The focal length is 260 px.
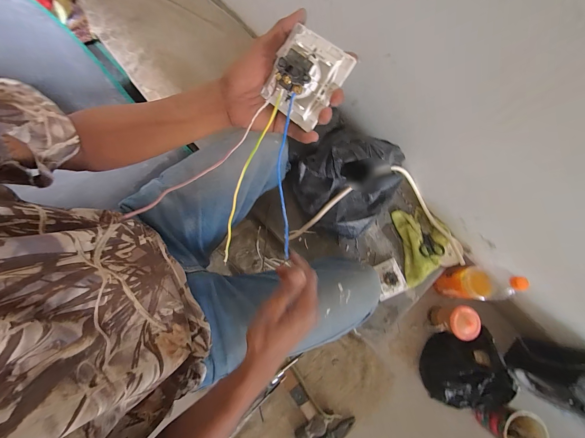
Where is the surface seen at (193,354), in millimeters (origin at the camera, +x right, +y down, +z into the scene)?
(-152, 208, 397)

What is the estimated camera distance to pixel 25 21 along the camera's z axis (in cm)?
60.3

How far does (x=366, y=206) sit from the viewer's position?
64.7cm

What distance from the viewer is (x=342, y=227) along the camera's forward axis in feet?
2.116

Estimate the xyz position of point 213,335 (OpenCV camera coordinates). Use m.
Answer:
(-0.132, 0.195, 0.432)

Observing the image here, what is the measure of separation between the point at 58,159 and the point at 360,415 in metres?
0.844

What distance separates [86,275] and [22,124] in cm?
15.4

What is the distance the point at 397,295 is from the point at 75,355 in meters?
0.659

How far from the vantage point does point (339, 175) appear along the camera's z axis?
519mm

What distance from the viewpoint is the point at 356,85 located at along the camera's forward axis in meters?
0.588

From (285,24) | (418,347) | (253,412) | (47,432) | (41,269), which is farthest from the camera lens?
(418,347)

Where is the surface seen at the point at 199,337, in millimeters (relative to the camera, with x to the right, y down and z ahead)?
(-146, 187, 407)

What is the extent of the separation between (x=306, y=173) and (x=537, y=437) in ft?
2.782

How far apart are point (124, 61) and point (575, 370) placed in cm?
142.8

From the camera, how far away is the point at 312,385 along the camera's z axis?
2.279 feet

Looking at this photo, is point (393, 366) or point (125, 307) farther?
point (393, 366)

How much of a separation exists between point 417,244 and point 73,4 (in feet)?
4.104

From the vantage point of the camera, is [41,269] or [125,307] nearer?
[41,269]

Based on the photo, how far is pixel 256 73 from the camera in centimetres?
28.3

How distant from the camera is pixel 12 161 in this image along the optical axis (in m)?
0.263

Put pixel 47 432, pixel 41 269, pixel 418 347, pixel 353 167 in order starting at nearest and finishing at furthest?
1. pixel 47 432
2. pixel 41 269
3. pixel 353 167
4. pixel 418 347

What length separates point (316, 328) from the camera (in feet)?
1.616
